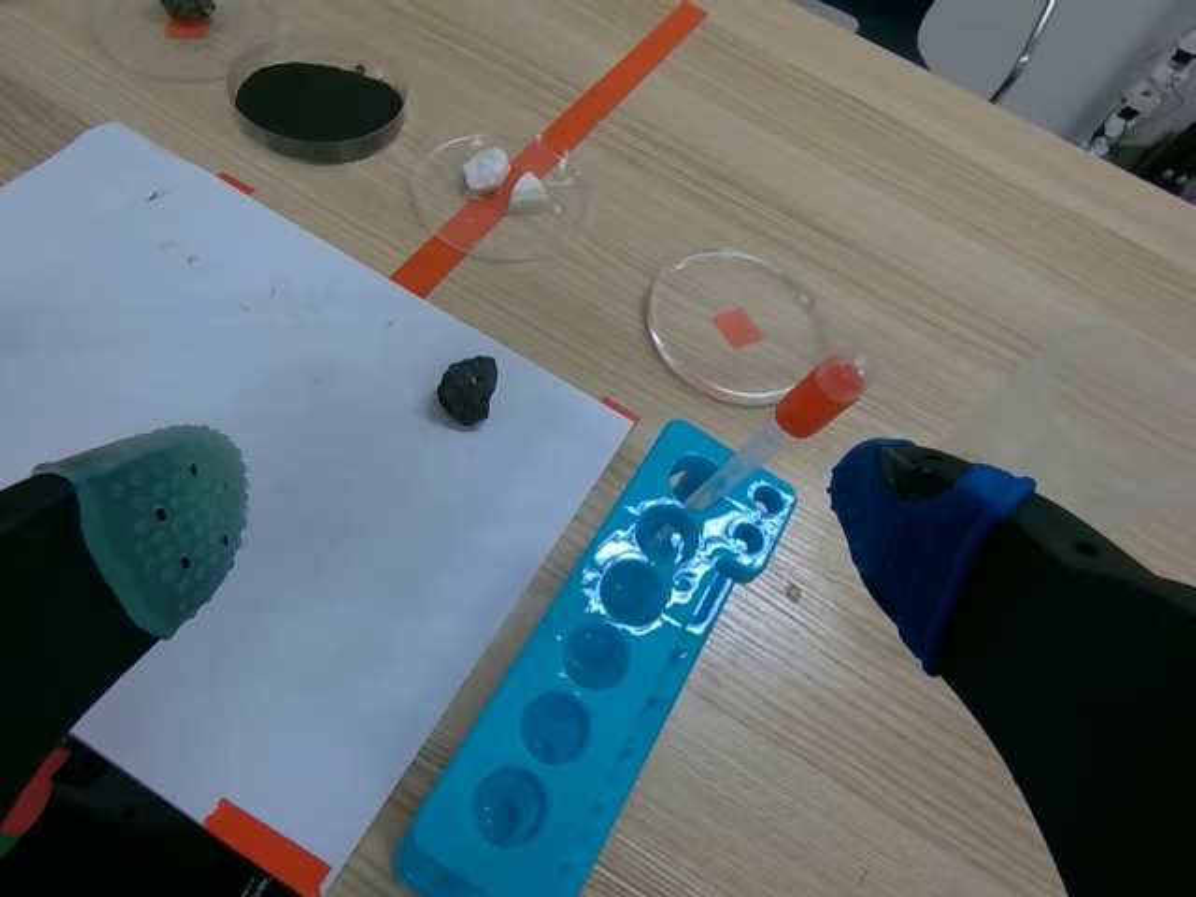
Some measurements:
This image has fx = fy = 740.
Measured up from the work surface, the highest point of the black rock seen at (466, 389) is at 1.8cm.
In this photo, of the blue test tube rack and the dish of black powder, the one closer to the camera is the blue test tube rack.
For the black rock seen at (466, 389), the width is 2.3cm.
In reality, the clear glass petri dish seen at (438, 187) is 9.2cm wide.
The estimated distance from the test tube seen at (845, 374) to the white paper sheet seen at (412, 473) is 18.5cm.
